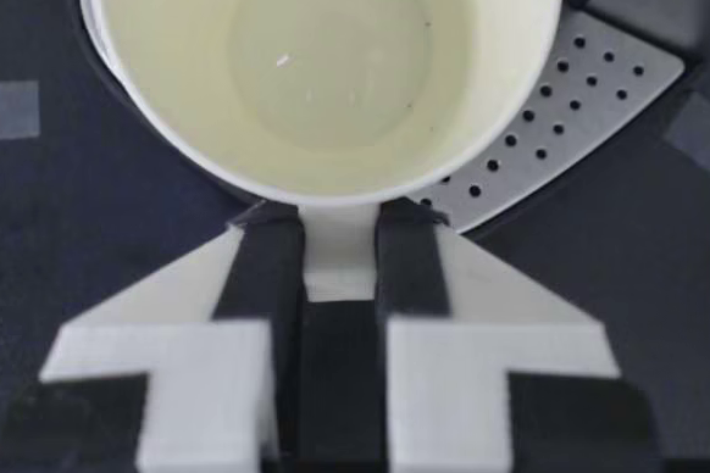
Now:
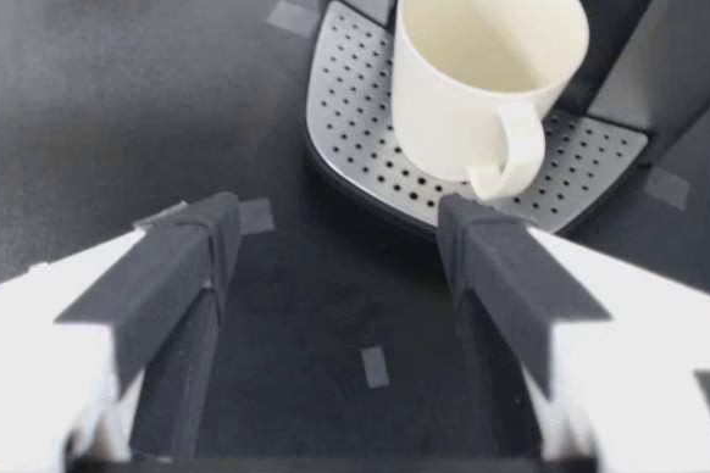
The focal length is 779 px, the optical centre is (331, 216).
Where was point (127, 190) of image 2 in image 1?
out of view
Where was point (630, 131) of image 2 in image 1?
[655, 50]
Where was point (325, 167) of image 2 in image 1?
[94, 64]
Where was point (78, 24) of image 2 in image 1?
out of view
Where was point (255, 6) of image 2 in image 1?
out of view
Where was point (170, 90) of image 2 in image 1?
out of view
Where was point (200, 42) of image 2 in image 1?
out of view
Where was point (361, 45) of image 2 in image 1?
out of view
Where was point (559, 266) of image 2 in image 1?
on the gripper
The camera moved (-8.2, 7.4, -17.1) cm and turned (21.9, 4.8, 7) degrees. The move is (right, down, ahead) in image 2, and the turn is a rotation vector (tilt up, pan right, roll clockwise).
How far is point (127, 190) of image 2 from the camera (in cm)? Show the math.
Same point in image 1: out of view, so can't triangulate
Depth ~ 40.7 cm
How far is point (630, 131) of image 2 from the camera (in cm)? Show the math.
Same point in image 1: (655, 50)
Lens distortion: small
Corrected for the turn = (655, 50) rotated by (-21.9, -4.8, -7) degrees = (573, 319)
Disparity in y = 319 - 131 = 188 px
Pixels from centre = 319 - 216 = 103 px
Depth = (focal length * move down - pixels from centre * move ahead) / disparity = (779 * 7.4 - 103 * (-17.1)) / 188 = (5764.6 - (-1761.3)) / 188 = 7525.9 / 188 = 40.0 cm
